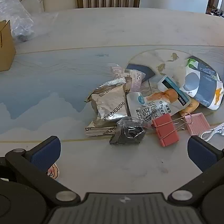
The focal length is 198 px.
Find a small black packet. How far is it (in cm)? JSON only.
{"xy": [129, 131], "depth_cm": 29.9}
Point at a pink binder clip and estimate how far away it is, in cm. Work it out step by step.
Position in the image: (165, 128)
Endpoints: (160, 116), (171, 144)
Apparent size = sqrt((171 - 160)^2 + (144 - 116)^2) = 30 px
Physical size ≈ 5.2 cm
Depth = focal length * physical size / apparent size = 198 * 5.2 / 30 = 34.3 cm
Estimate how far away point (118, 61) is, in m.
0.496
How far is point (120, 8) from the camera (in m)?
0.761
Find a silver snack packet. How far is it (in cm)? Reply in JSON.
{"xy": [109, 103], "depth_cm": 32.6}
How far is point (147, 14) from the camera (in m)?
0.731
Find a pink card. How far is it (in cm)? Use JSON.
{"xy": [199, 125], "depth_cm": 35.7}
